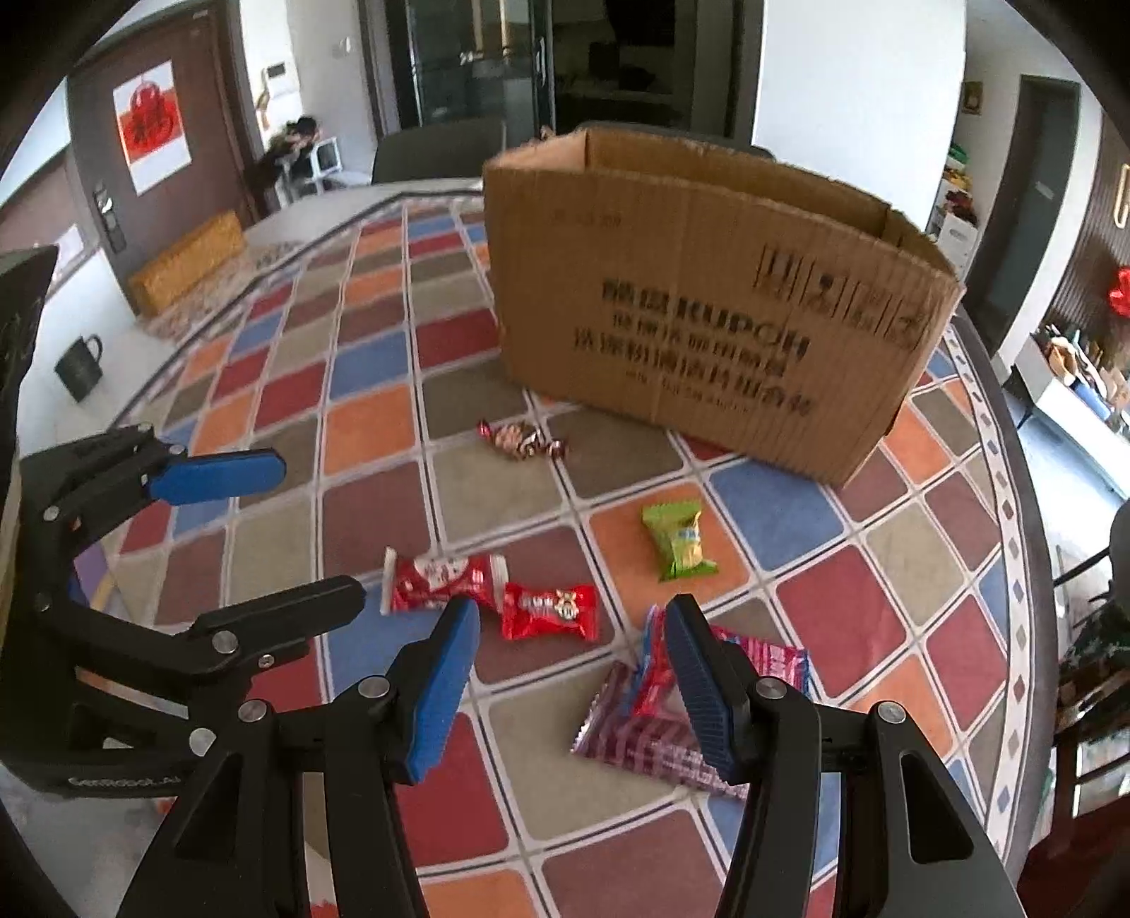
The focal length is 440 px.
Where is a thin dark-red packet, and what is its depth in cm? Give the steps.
Location: (531, 613)
Endpoints: (502, 611), (596, 613)
Size in the image = sqrt((596 - 502)^2 + (613 - 611)^2) = 94 px
Actual size ≈ 4.3 cm
Distance from the camera = focal length * actual size / size in the image = 440 * 4.3 / 94 = 20.1 cm
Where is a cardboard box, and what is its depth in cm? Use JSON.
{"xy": [759, 307], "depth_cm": 17.0}
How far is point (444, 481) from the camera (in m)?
0.247
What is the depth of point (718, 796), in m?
0.146
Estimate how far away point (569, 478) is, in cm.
24.6
